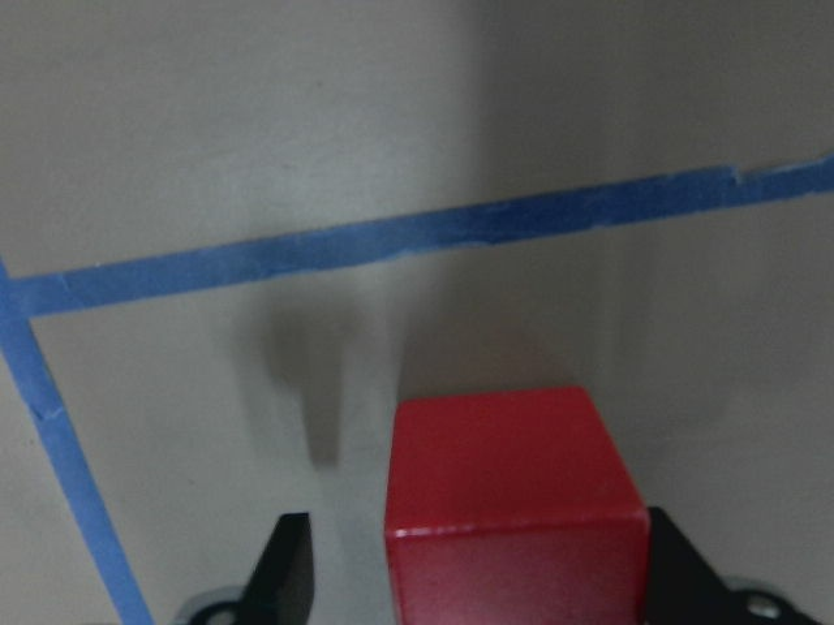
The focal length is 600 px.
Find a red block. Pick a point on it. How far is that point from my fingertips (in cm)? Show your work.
Where the fingertips would meet: at (467, 531), depth ≈ 16.0 cm
Red block: at (516, 517), depth ≈ 11.3 cm
Forward = object depth − fingertip depth = 11.3 − 16.0 = -4.7 cm
Right of the fingertips ≈ 0.6 cm
Down from the fingertips ≈ -2.0 cm
Total distance = √(forward² + right² + down²) = √((-4.7)² + 0.6² + (-2.0)²) = 5.1 cm
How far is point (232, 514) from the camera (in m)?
0.171
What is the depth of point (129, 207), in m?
0.139
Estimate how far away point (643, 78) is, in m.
0.129
